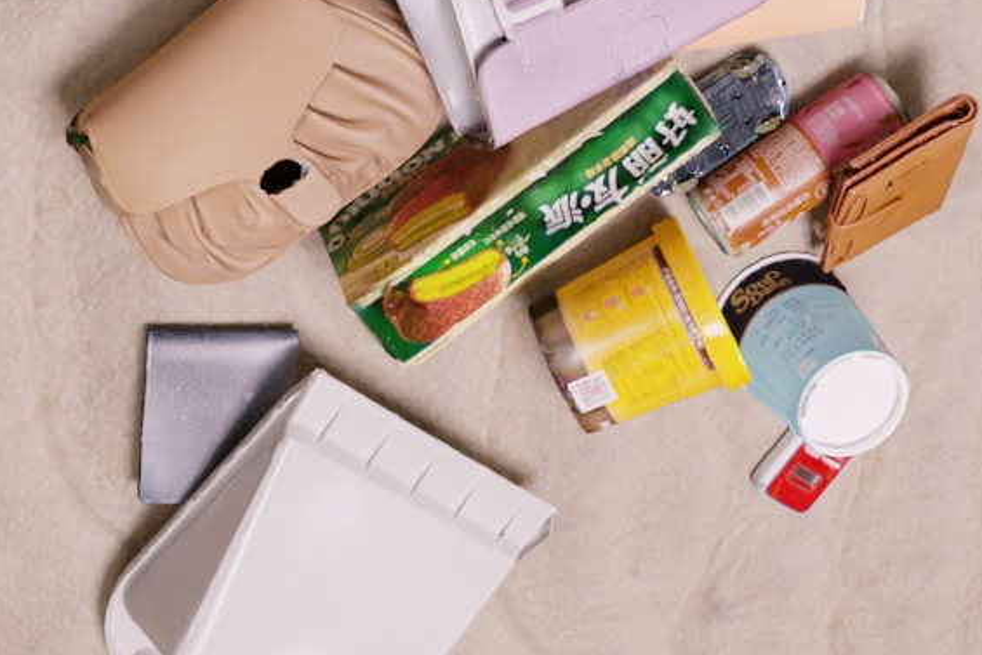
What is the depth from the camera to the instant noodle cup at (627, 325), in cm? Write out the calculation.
Edge pixels: (654, 224), (734, 390)
True size across the line of sight: about 12.0 cm
Size in pixels = sqrt((734 - 654)^2 + (390 - 224)^2) = 184 px
Focal length: about 1590 px
Depth = focal length * true size / size in pixels = 1590 * 12.0 / 184 = 103.7 cm
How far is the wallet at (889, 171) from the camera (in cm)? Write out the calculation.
Edge pixels: (973, 96), (825, 269)
True size across the line of sight: about 14.9 cm
Size in pixels = sqrt((973 - 825)^2 + (269 - 96)^2) = 228 px
Depth = focal length * true size / size in pixels = 1590 * 14.9 / 228 = 103.9 cm
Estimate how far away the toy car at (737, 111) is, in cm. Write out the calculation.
Edge pixels: (652, 191), (790, 95)
True size across the line of sight: about 10.9 cm
Size in pixels = sqrt((790 - 652)^2 + (191 - 95)^2) = 168 px
Depth = focal length * true size / size in pixels = 1590 * 10.9 / 168 = 103.2 cm
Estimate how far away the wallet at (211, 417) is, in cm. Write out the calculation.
Edge pixels: (177, 324), (177, 504)
True size across the line of sight: about 11.6 cm
Size in pixels = 504 - 324 = 180 px
Depth = focal length * true size / size in pixels = 1590 * 11.6 / 180 = 102.5 cm
